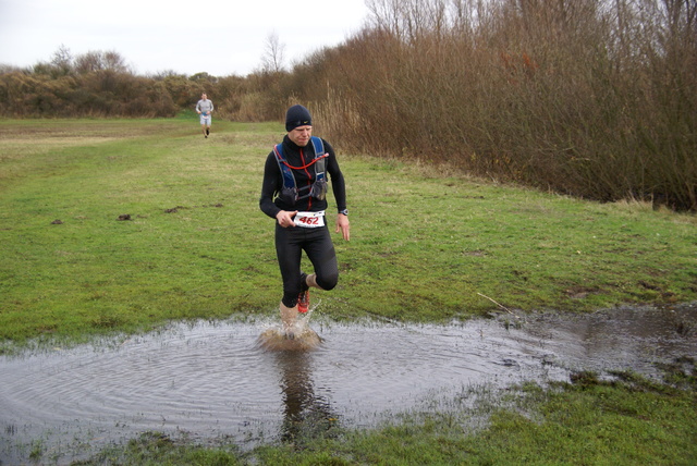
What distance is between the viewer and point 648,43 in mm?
14578

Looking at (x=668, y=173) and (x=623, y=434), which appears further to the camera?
(x=668, y=173)

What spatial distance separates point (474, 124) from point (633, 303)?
40.3ft

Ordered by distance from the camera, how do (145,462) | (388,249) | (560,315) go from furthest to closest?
(388,249) > (560,315) > (145,462)

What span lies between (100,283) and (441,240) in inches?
207

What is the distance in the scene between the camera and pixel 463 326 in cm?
725

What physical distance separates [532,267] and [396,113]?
1497 centimetres

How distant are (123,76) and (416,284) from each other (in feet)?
239

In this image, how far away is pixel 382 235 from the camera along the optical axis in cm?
1152

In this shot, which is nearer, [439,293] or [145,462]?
[145,462]

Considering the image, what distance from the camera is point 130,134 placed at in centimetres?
4209

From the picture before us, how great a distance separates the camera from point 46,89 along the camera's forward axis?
6712 cm

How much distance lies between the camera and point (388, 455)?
13.9 feet

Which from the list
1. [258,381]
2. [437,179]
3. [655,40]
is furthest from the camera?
[437,179]

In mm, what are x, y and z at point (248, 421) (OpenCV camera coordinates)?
(-712, 1350, 4945)

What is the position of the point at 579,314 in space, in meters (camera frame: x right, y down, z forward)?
(2.57, 0.90, 7.68)

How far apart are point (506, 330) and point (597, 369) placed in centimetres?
131

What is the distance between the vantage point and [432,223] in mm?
12516

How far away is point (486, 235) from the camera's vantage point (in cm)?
1145

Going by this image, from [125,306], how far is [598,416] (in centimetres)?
516

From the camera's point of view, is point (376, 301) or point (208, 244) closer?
point (376, 301)

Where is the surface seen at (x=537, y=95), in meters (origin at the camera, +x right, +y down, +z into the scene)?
(4.65, -3.39, 17.05)

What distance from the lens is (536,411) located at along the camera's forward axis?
493cm
